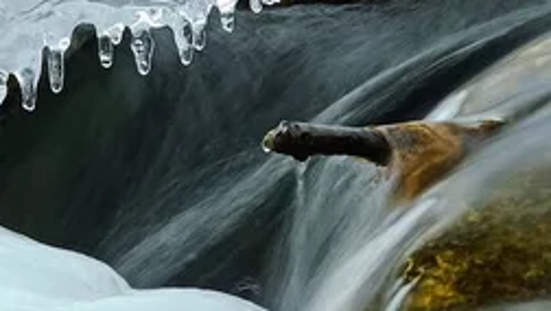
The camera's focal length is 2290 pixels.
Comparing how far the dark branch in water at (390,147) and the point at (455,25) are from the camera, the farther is the point at (455,25).
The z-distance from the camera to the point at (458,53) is 1.86 m.
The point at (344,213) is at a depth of 1.69 m.
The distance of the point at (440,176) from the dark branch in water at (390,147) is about 0.04 m.
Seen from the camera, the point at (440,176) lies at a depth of 1.63 m.
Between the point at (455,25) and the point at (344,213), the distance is 0.30 m.
